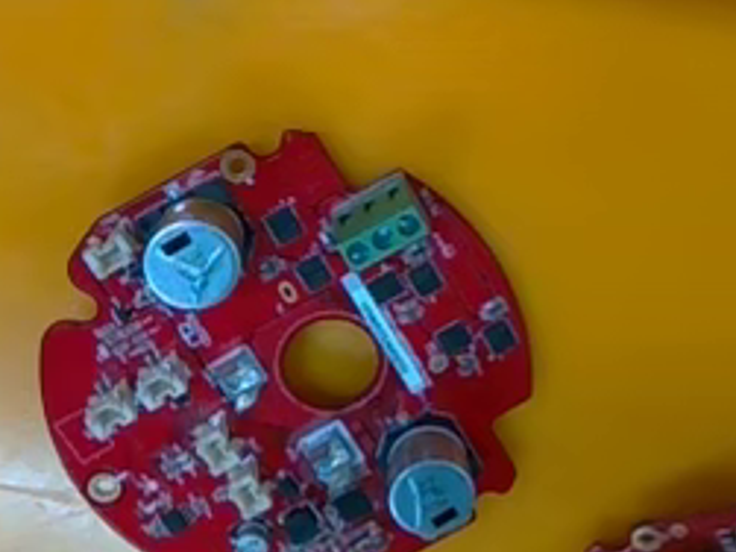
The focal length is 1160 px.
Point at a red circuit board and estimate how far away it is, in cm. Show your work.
Location: (189, 471)
Opposite edges: (83, 492), (484, 248)
Span in the image = √((484 − 83)² + (492 − 248)²) = 469 px
Actual span ≈ 9.1 cm
Depth = focal length × actual span / span in the image = 1160 × 9.1 / 469 = 22.5 cm
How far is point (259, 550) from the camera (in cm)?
22.7
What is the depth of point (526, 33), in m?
0.208
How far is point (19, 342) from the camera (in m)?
0.229
